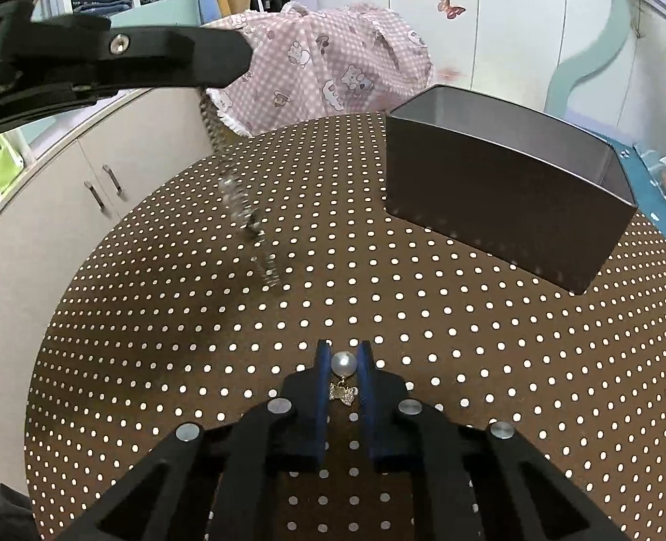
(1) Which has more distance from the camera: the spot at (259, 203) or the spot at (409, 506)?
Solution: The spot at (259, 203).
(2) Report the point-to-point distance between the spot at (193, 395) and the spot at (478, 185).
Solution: 17.6 centimeters.
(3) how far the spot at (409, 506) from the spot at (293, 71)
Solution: 84.5 centimeters.
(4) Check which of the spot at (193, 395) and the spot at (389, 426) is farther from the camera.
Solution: The spot at (193, 395).
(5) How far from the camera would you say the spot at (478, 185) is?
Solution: 13.6 centimeters.
